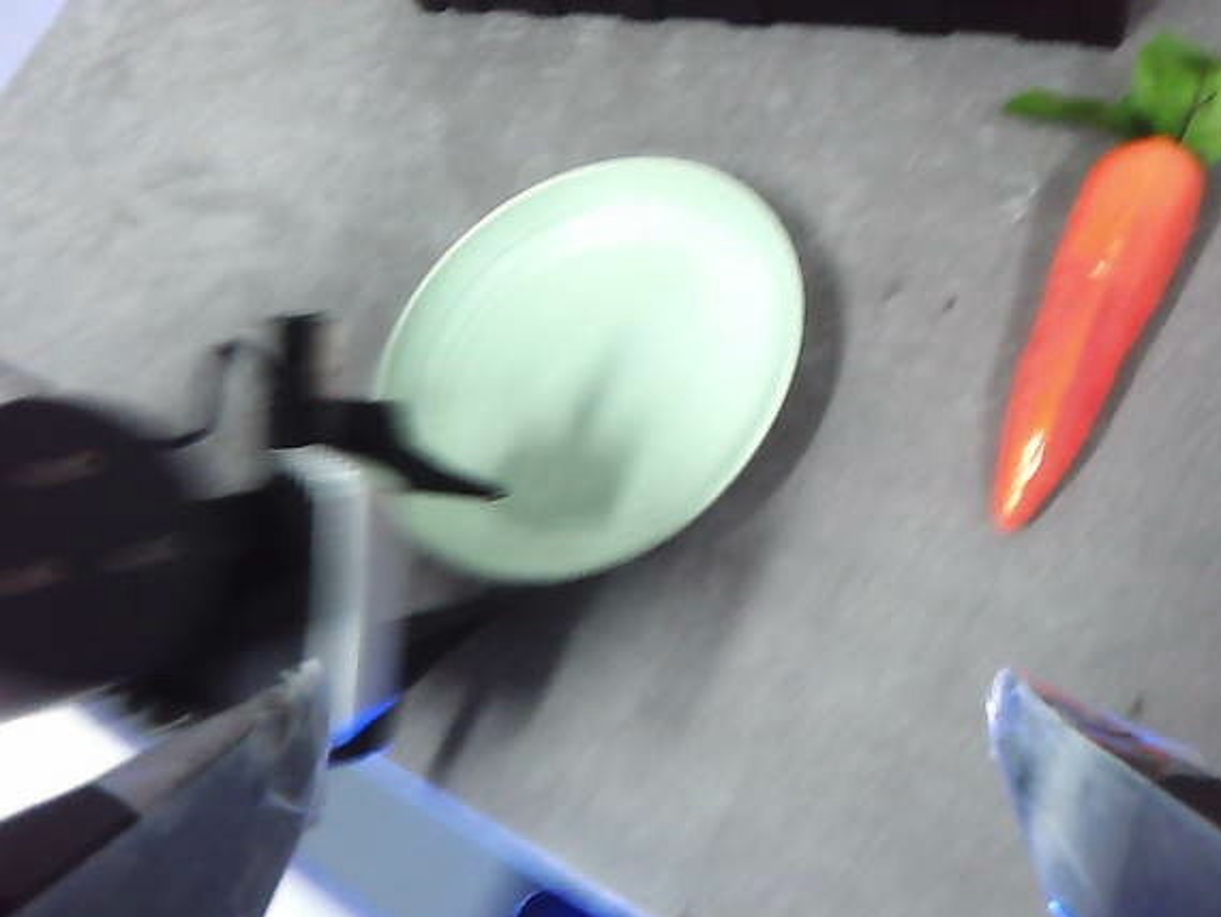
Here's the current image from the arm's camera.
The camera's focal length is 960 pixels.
Measured across, the green plate comes to 20.7 centimeters.
The estimated distance from the carrot at pixel 1134,215 to the green plate at pixel 592,358 is 22.1 centimeters.
From where the picture was taken, the carrot is about 32.5 centimeters away.
